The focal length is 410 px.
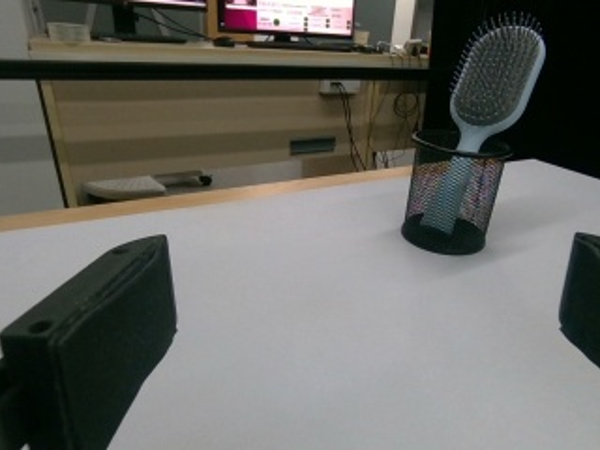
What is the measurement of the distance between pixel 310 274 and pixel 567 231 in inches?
11.78

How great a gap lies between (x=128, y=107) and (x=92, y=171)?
24.2 cm

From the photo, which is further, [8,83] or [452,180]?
[8,83]

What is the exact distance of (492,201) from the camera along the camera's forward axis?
1.175ft

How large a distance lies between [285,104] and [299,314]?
1.36 metres

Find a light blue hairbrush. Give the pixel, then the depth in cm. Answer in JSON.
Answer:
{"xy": [490, 85], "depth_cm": 36.6}

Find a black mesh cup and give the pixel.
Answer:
[450,197]

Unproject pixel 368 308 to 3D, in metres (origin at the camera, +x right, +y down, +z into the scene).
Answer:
(0.050, 0.061, 0.293)

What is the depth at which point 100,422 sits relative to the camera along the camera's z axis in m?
0.07

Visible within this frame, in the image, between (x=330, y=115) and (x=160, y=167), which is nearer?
(x=160, y=167)

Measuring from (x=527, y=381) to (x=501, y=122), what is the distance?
23.4 cm

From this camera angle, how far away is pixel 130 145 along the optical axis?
1.38 meters

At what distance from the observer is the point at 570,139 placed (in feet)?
3.55

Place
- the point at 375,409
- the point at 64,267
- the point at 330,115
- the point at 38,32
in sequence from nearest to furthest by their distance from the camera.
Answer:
1. the point at 375,409
2. the point at 64,267
3. the point at 38,32
4. the point at 330,115

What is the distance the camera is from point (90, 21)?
1.75 meters

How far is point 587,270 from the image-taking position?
0.08 metres

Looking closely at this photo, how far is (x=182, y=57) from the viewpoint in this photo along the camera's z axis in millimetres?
1307

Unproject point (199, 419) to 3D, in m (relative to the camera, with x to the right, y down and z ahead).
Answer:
(-0.050, 0.098, 0.207)

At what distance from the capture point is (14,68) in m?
0.91
